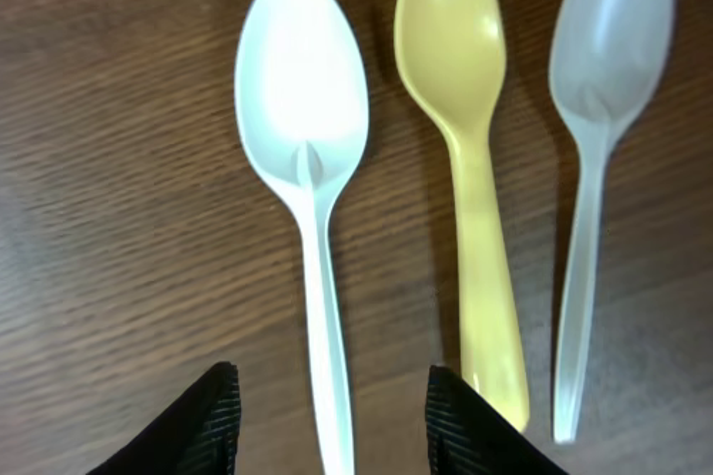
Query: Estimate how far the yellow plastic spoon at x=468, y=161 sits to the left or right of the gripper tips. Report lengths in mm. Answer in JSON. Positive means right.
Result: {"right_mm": 41}
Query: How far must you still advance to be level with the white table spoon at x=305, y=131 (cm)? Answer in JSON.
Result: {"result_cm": 6}
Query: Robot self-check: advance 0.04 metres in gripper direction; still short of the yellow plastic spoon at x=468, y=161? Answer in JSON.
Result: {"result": true}
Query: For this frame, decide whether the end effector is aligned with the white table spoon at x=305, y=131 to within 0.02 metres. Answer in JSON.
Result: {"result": false}
